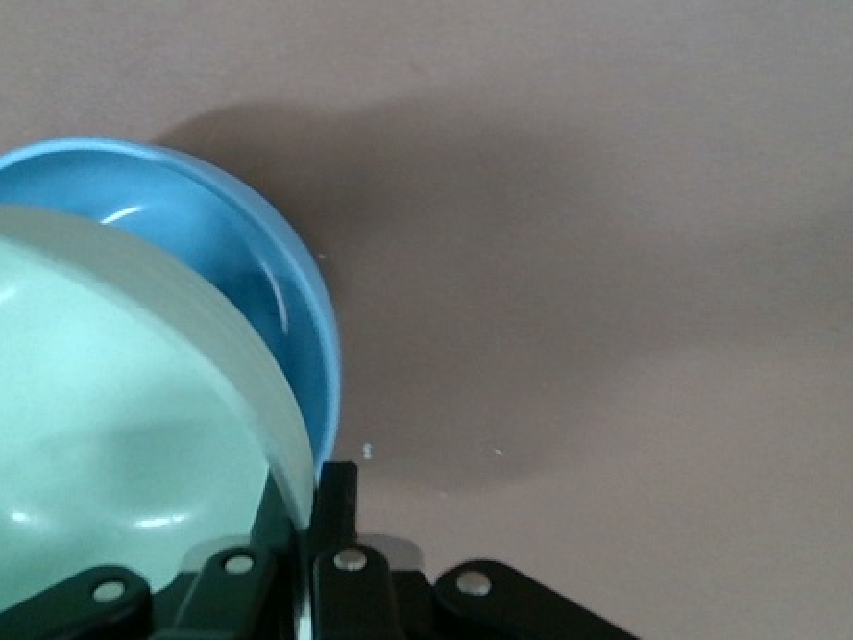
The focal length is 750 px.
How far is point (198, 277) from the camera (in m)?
0.148
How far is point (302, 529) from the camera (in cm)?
13.6
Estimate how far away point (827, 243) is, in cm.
21.6
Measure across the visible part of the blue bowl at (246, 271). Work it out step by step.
Real size ≈ 10.1 cm
Edge pixels: (28, 146), (341, 369)
Size in pixels = √((341 − 28)² + (369 − 146)²) = 384 px
